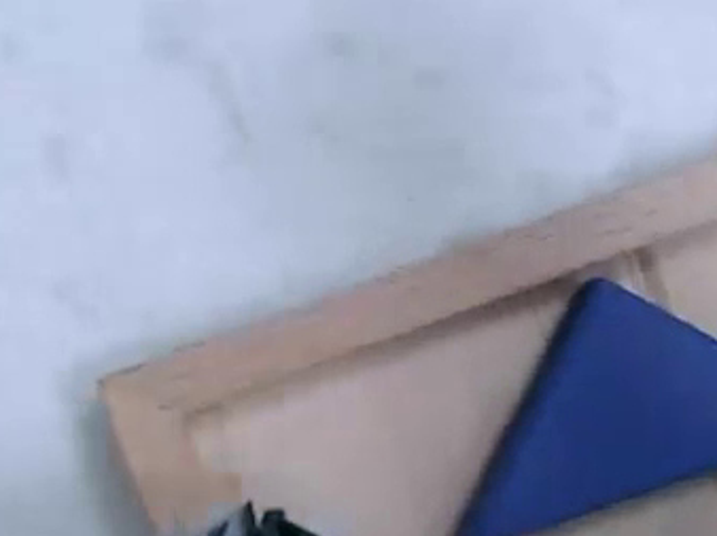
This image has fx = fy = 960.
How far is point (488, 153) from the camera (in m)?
0.16
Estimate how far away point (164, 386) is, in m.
0.14
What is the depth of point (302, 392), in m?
0.15
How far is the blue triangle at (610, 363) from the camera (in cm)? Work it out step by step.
Physical size ≈ 3.4 cm
Opposite edges: (583, 283), (654, 492)
Apparent size = √((654 - 583)² + (492 - 283)²) = 221 px
Depth = focal length × physical size / apparent size = 960 × 3.4 / 221 = 14.8 cm
